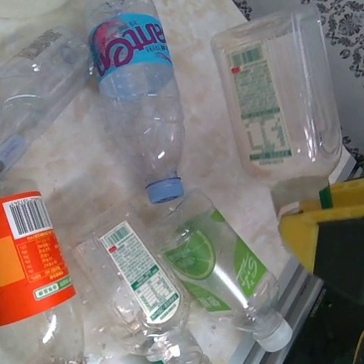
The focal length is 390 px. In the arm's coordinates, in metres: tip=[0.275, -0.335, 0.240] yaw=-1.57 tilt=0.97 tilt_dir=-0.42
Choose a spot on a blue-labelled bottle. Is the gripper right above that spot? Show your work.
Blue-labelled bottle: at (136, 50)
Going straight down, the gripper lands at: (3, 355)
Gap right in the picture ≈ 0.060 m
Gap up in the picture ≈ 0.242 m
Picture right, in the arm's axes = (cos(yaw), sin(yaw)) = (cos(-1.57), sin(-1.57)) = (0.001, -1.000)
Picture up, in the arm's axes = (-sin(yaw), cos(yaw)) = (1.000, 0.001)
Move = gap right × picture right + gap up × picture up = 0.060 × (0.001, -1.000) + 0.242 × (1.000, 0.001) = (0.242, -0.060) m
Goal = tip + move = (0.275, -0.335) + (0.242, -0.060) = (0.517, -0.395) m
Length of the move = √(0.242² + (-0.060)²) = 0.249 m
Lined up (within 0.02 m)? 0.249 ≥ 0.02, so no
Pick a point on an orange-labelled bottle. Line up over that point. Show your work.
Orange-labelled bottle: at (17, 270)
Going straight down, the gripper lands at: (3, 355)
Gap right in the picture ≈ -0.006 m, ignoring height (the point only appears right of the landing spot because of the viewpoint)
Gap up in the picture ≈ 0.049 m
Picture right, in the arm's axes = (cos(yaw), sin(yaw)) = (cos(-1.57), sin(-1.57)) = (0.001, -1.000)
Picture up, in the arm's axes = (-sin(yaw), cos(yaw)) = (1.000, 0.001)
Move = gap right × picture right + gap up × picture up = -0.006 × (0.001, -1.000) + 0.049 × (1.000, 0.001) = (0.049, 0.006) m
Goal = tip + move = (0.275, -0.335) + (0.049, 0.006) = (0.324, -0.329) m
Length of the move = √(0.049² + 0.006²) = 0.049 m
Lined up before the move (within 0.02 m)? 0.049 ≥ 0.02, so no
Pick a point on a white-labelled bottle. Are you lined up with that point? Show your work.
White-labelled bottle: at (140, 279)
Going straight down, the gripper lands at: (3, 355)
Gap right in the picture ≈ 0.079 m
Gap up in the picture ≈ 0.053 m
Picture right, in the arm's axes = (cos(yaw), sin(yaw)) = (cos(-1.57), sin(-1.57)) = (0.001, -1.000)
Picture up, in the arm's axes = (-sin(yaw), cos(yaw)) = (1.000, 0.001)
Move = gap right × picture right + gap up × picture up = 0.079 × (0.001, -1.000) + 0.053 × (1.000, 0.001) = (0.053, -0.079) m
Goal = tip + move = (0.275, -0.335) + (0.053, -0.079) = (0.328, -0.414) m
Length of the move = √(0.053² + (-0.079)²) = 0.095 m
Lined up (within 0.02 m)? 0.095 ≥ 0.02, so no
